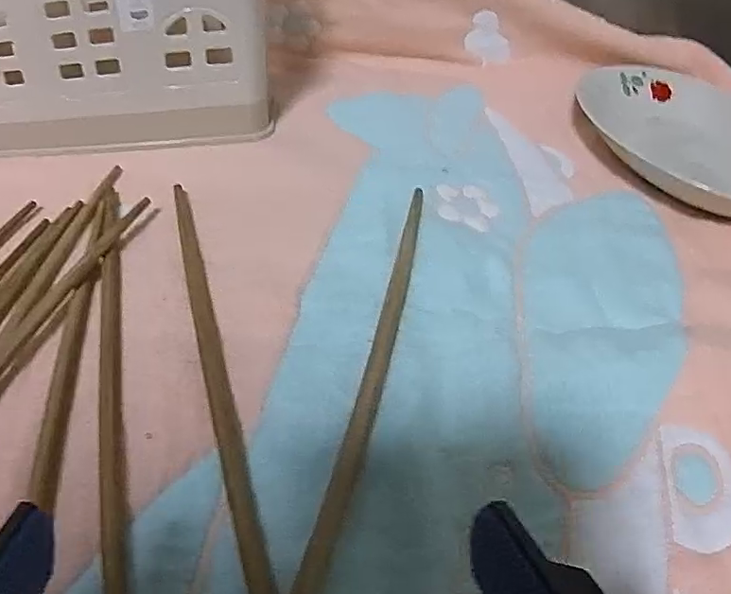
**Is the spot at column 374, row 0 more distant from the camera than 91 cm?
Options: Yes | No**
No

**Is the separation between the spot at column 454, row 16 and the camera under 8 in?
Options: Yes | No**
No

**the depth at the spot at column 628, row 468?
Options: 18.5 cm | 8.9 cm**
18.5 cm

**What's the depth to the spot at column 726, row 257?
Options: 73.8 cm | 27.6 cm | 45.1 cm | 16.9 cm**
27.6 cm

